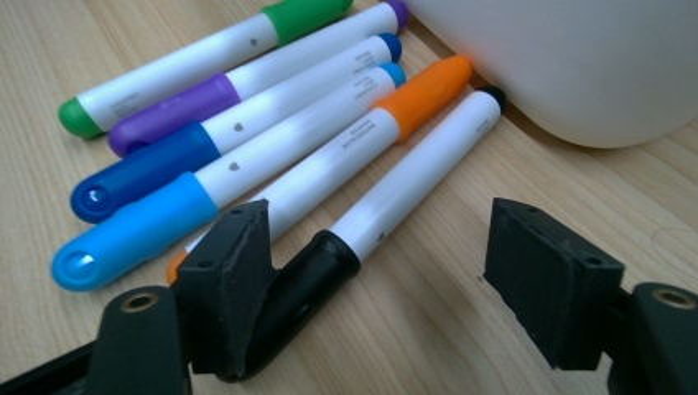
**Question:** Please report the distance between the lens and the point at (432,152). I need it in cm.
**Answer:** 12.2 centimetres

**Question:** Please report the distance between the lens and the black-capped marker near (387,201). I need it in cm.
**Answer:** 11.3 centimetres

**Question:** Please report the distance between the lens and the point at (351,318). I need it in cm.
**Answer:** 10.8 centimetres

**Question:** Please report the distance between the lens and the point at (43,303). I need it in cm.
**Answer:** 10.8 centimetres

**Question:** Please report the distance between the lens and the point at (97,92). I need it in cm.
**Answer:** 13.1 centimetres

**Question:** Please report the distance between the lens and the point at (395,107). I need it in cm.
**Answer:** 12.9 centimetres

